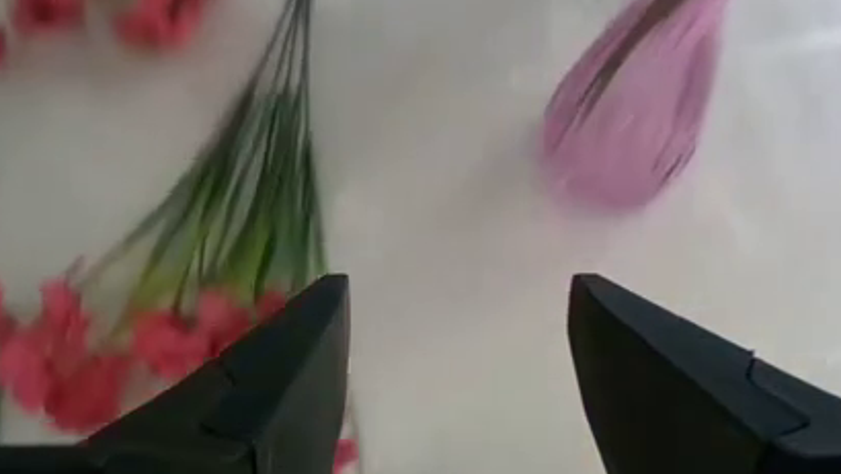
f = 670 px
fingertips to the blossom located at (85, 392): 23 cm
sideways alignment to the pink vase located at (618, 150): right: 9 cm
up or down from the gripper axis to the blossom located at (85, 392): down
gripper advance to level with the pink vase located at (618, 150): 23 cm
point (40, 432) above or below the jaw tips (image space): below
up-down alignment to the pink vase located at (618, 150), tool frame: down: 4 cm
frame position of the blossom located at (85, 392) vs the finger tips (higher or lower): lower
